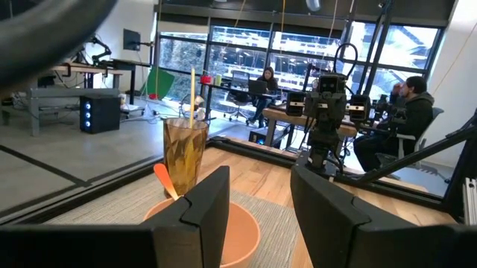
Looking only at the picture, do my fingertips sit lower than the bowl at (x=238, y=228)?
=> no
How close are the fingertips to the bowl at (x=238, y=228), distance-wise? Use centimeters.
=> around 25.4 cm
